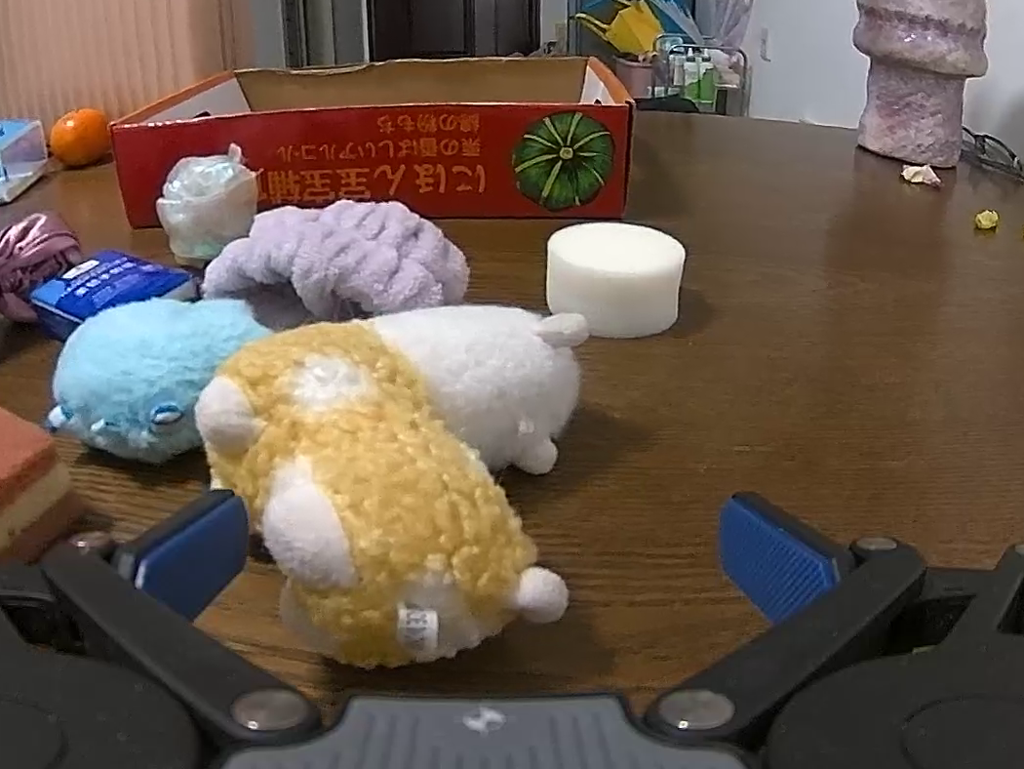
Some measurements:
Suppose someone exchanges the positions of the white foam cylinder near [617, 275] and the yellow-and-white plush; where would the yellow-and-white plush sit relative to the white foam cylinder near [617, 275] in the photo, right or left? Right.
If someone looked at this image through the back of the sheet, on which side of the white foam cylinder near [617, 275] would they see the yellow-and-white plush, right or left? Right.
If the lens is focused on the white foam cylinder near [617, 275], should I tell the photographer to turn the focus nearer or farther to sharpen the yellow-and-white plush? Nearer.
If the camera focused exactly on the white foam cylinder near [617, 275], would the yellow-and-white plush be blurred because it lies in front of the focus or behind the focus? In front of the focus.
